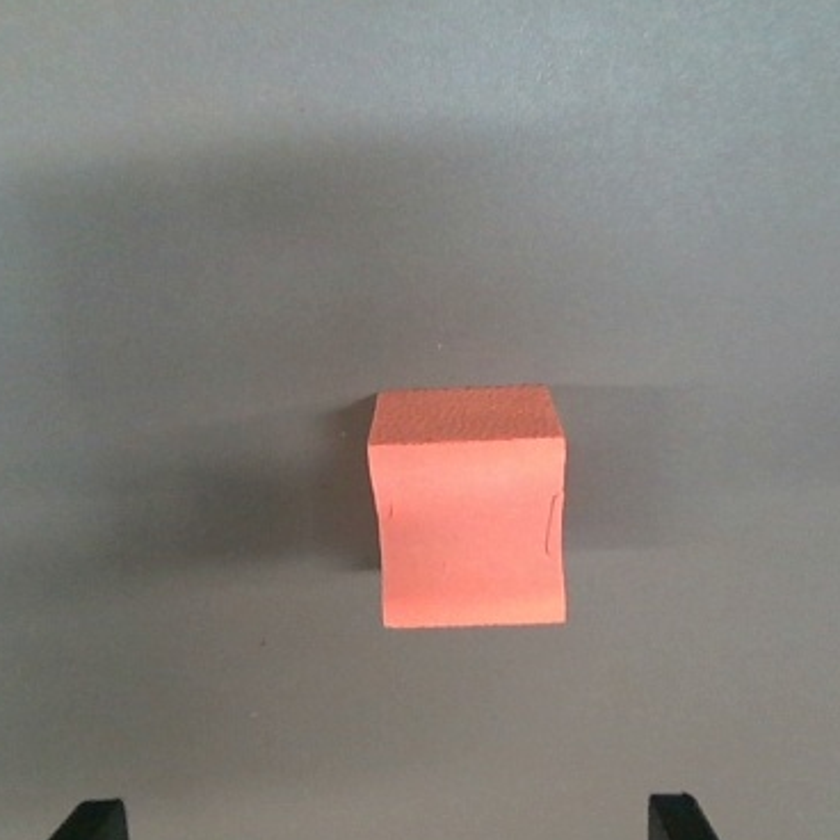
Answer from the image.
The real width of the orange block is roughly 5.8 cm.
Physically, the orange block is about 8.3 cm in length.
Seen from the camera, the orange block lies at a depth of 27.2 cm.
